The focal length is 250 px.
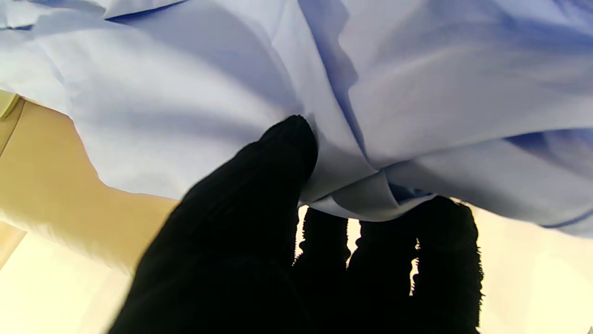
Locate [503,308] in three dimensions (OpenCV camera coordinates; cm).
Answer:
(26.5, 17.9, 32.5)

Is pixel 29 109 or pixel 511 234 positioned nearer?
pixel 511 234

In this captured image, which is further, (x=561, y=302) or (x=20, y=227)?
(x=20, y=227)

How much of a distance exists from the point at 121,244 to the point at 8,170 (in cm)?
25.7

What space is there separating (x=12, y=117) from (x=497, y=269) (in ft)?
2.778

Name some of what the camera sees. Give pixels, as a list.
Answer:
- shirt (370, 185)

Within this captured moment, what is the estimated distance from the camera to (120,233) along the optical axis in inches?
15.52

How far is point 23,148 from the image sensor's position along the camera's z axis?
44.0 centimetres

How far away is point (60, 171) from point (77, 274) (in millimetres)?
175

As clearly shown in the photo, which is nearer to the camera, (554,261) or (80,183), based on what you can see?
(554,261)

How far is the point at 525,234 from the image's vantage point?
34.9 centimetres

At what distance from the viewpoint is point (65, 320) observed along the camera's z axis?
38.7 cm

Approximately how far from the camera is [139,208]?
40.6 centimetres

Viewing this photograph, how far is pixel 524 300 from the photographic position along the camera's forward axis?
325 mm

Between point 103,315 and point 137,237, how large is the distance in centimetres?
13.0

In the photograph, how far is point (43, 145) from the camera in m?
0.440

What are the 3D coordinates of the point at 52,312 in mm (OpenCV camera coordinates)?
(-388, 221, 389)

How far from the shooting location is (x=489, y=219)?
36.1cm
